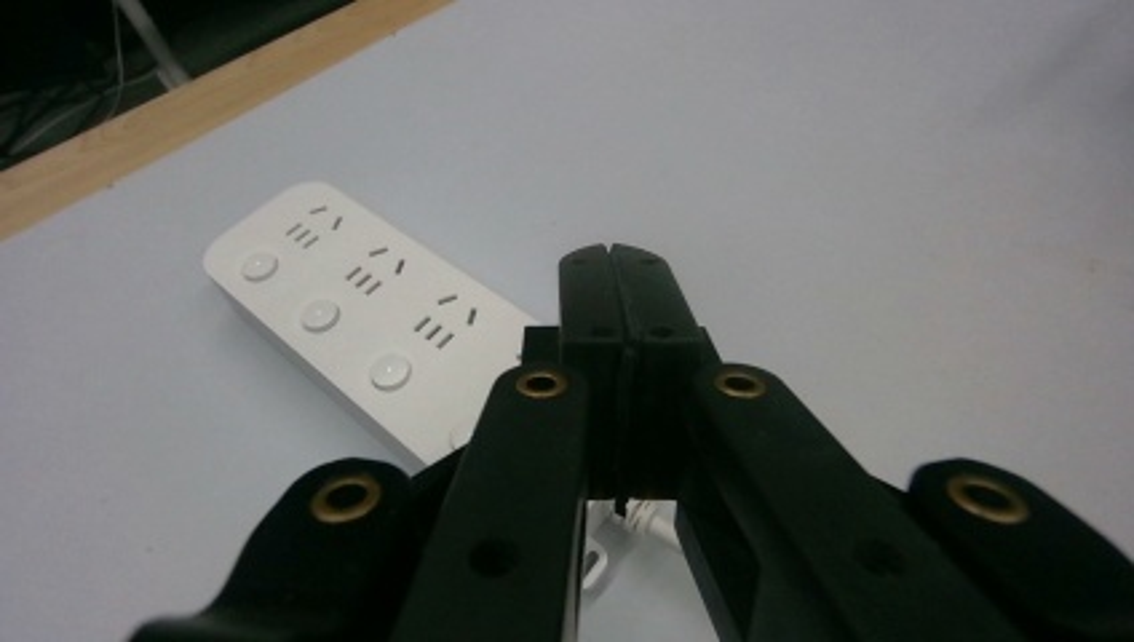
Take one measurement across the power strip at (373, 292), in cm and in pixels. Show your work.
Real span ≈ 6.8 cm
Endpoints: (318, 371), (410, 240)
Span in the image = √((410 − 318)² + (371 − 240)²) = 160 px
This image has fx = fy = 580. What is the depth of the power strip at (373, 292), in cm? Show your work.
Depth = focal length × real span ÷ span in the image = 580 × 6.8 ÷ 160 = 24.6 cm
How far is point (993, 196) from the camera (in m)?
0.291
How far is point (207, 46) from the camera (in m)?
1.558
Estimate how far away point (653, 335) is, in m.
0.088
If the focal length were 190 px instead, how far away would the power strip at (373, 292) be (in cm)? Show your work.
Depth = focal length × real span ÷ span in the image = 190 × 6.8 ÷ 160 = 8.1 cm
